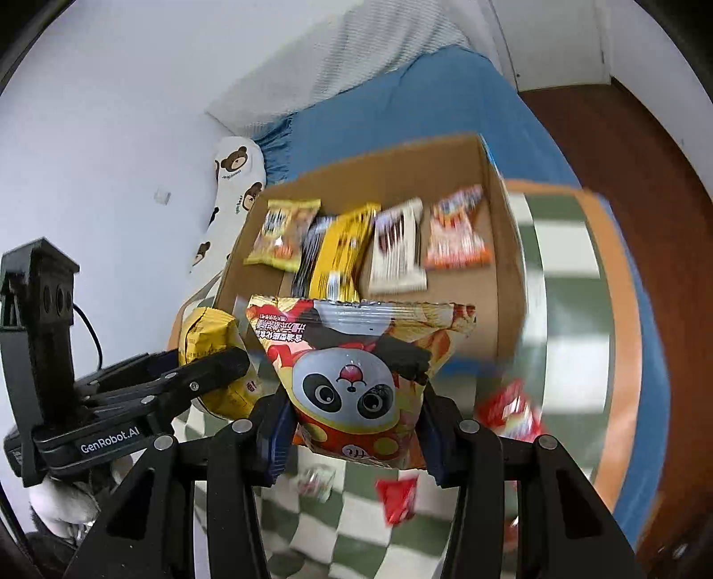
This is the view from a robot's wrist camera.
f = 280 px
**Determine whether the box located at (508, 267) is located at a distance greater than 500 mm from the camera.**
no

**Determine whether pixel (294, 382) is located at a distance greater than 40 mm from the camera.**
yes

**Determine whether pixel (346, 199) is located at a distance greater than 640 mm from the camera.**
no

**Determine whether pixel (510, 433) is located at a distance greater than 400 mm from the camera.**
no

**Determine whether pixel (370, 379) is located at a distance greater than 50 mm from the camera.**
yes

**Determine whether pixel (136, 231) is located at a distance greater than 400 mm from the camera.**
yes

